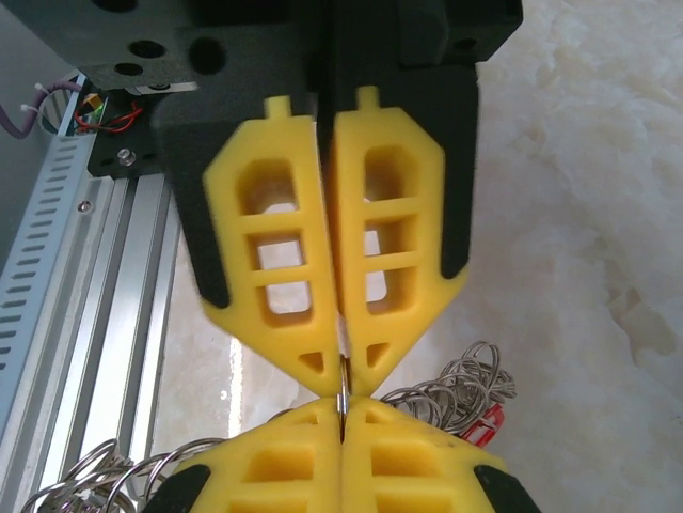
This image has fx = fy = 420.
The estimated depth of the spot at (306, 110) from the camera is 2.9 inches.
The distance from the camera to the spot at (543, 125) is 12.1 inches.
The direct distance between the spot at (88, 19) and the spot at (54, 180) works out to 13.0 inches.
